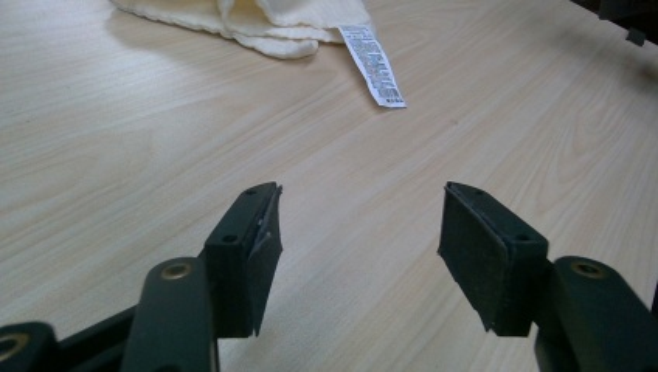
(1) Camera-wise, pixel x=331, y=245 or pixel x=474, y=202, which is closer?
Solution: Pixel x=474, y=202, I think.
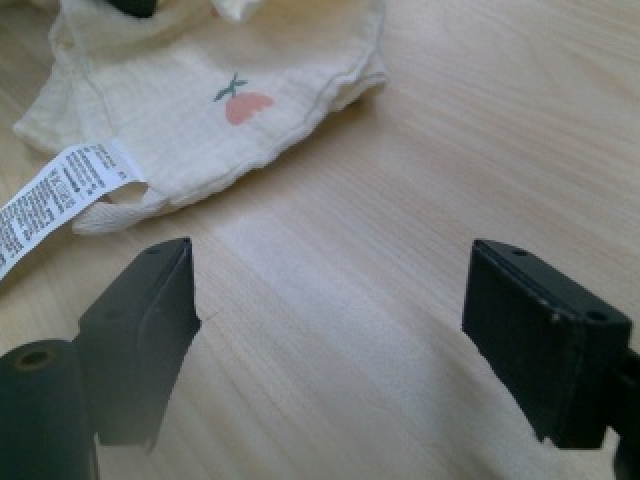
(2) Camera-wise, pixel x=533, y=151 or pixel x=601, y=389, which is closer?
Solution: Pixel x=601, y=389, I think.
